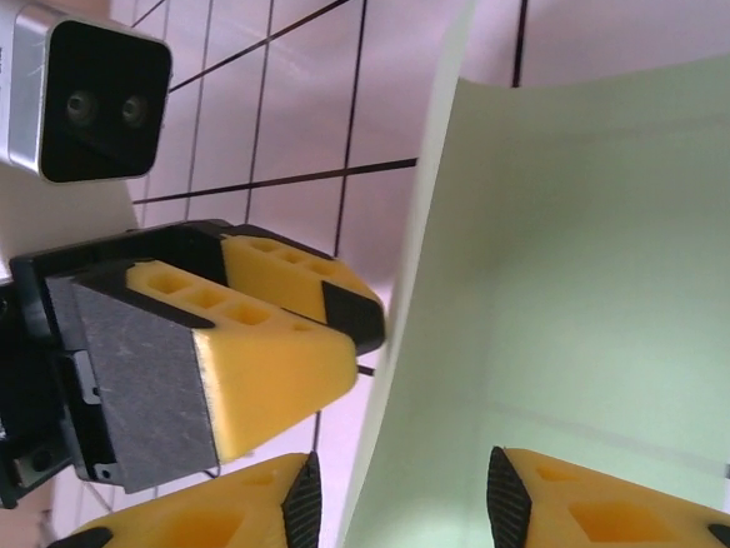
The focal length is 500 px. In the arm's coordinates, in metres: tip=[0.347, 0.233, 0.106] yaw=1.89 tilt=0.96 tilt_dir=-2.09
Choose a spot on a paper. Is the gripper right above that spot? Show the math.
Paper: at (620, 239)
Spot straight below the gripper: (606, 435)
Offset right in the image ≈ 0.012 m
Offset up in the image ≈ 0.063 m
Image right, in the arm's axes = (cos(yaw), sin(yaw)) = (cos(1.89), sin(1.89)) = (-0.314, 0.949)
Image up, in the arm's axes = (-sin(yaw), cos(yaw)) = (-0.949, -0.314)
Move = offset right * image right + offset up * image up = 0.012 * (-0.314, 0.949) + 0.063 * (-0.949, -0.314) = (-0.064, -0.008) m
New position = tip + move = (0.347, 0.233) + (-0.064, -0.008) = (0.283, 0.225) m
Distance to move = sqrt((-0.064)^2 + (-0.008)^2) = 0.064 m
Lined up (within 0.02 m)? 0.064 >= 0.02, so no
